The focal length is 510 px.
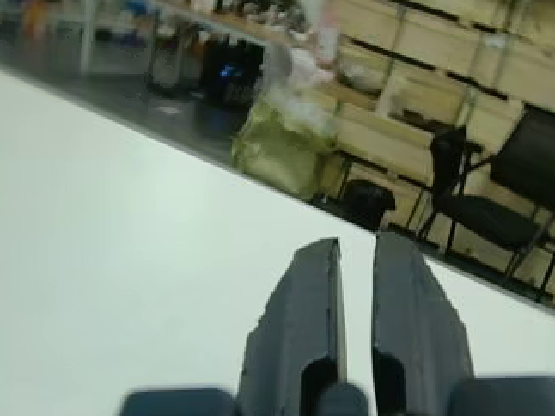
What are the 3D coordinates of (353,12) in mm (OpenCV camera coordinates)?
(447, -1127, 3081)

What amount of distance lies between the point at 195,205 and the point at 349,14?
2.796 metres

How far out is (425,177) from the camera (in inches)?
100.36

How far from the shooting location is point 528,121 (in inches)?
89.75

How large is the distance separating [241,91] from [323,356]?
4436 mm

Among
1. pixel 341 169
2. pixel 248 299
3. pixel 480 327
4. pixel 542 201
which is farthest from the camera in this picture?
pixel 341 169

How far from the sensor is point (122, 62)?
4.673m

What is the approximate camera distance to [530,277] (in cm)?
229.3

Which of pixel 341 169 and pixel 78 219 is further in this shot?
pixel 341 169

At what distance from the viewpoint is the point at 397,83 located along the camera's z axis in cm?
298.5

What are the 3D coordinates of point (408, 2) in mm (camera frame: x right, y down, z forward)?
(729, -1137, 2906)

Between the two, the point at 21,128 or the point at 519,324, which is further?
the point at 21,128

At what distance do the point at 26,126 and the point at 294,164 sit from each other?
1879 mm

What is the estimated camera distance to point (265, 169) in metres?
2.529

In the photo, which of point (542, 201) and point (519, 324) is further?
point (542, 201)

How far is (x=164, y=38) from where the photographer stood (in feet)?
16.053

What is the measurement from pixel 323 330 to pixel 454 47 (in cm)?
301.8

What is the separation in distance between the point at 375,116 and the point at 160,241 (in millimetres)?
2279

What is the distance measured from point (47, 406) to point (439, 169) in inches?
85.37

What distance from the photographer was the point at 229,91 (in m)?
4.368

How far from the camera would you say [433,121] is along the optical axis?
2857 millimetres

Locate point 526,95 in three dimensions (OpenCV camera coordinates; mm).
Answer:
(1219, -560, 2433)

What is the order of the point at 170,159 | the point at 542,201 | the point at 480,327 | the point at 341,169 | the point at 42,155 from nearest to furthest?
1. the point at 480,327
2. the point at 42,155
3. the point at 170,159
4. the point at 542,201
5. the point at 341,169
